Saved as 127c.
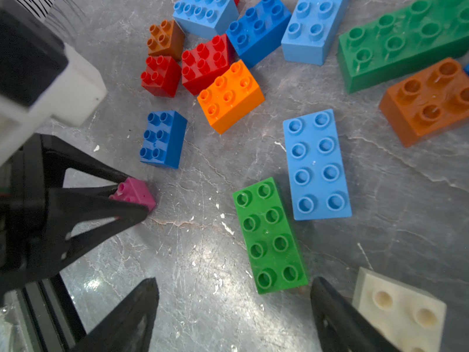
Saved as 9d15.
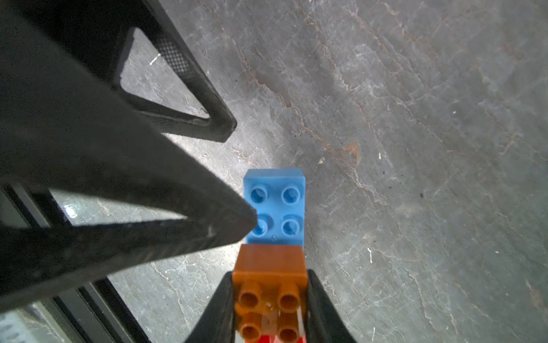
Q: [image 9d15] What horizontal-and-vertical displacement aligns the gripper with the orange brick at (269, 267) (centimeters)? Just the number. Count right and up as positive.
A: [0.0, 1.6]
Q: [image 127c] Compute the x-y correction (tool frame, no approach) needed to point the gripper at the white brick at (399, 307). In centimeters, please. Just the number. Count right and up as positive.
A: [7.9, -0.7]
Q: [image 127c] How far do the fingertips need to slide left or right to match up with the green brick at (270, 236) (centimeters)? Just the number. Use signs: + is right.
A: 2.3
